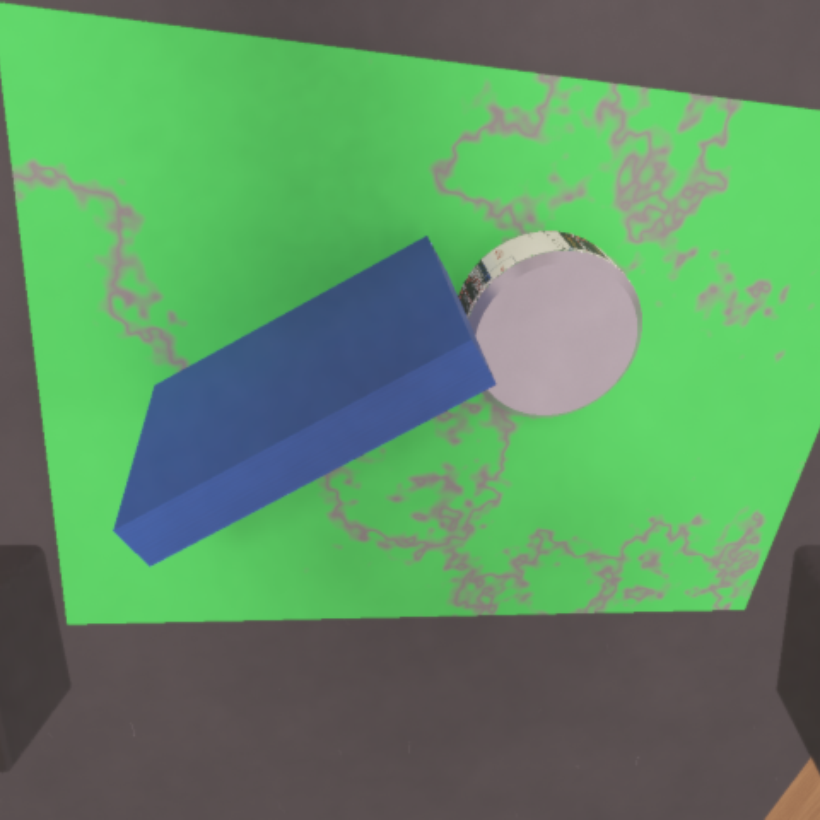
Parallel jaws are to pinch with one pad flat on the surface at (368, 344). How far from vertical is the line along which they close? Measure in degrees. 90°
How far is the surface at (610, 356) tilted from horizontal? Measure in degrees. 0°
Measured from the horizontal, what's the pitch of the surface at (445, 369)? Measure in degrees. 0°
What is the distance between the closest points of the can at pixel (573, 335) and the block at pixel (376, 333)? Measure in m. 0.008 metres
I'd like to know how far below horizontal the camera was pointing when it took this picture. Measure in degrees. 59°
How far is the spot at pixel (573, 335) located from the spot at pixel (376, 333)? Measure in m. 0.100 metres
